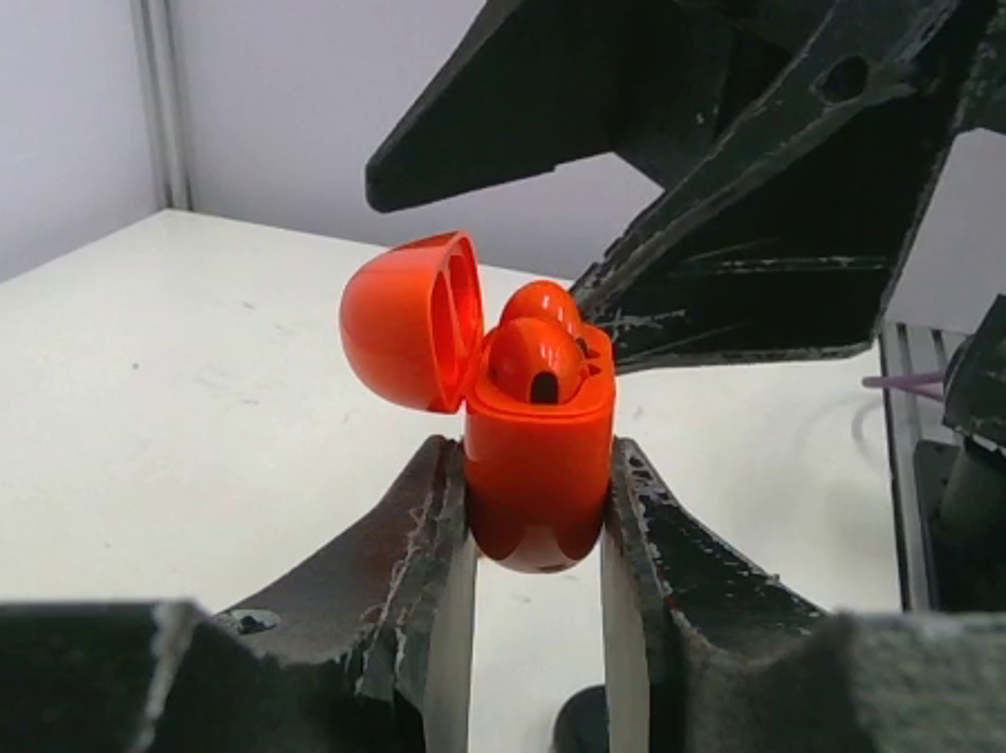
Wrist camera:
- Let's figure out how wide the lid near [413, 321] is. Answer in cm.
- 2.1 cm.
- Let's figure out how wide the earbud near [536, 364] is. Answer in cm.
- 1.3 cm.
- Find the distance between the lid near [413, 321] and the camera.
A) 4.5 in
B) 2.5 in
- A) 4.5 in
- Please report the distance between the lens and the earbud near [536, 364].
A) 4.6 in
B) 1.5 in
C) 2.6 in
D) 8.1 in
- A) 4.6 in
